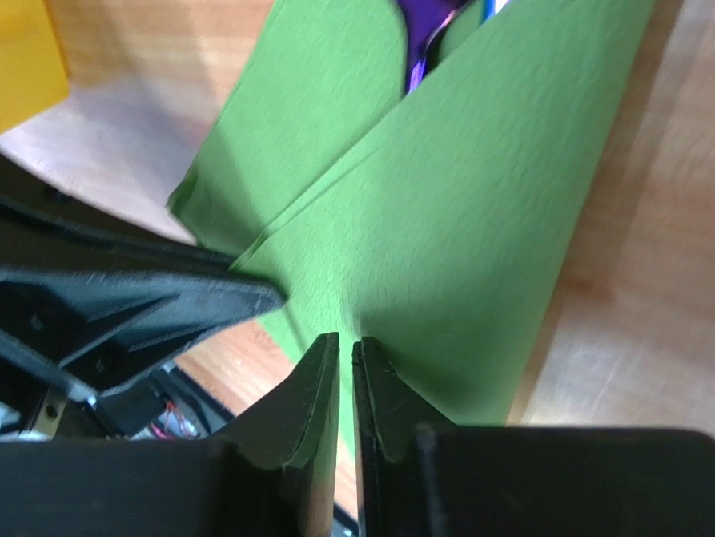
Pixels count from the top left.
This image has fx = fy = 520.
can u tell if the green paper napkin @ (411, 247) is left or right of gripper With the gripper as reference, the green paper napkin @ (411, 247) sits to the right.
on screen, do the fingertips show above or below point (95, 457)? In the picture, the fingertips are above point (95, 457).
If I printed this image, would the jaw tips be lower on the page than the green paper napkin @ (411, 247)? Yes.
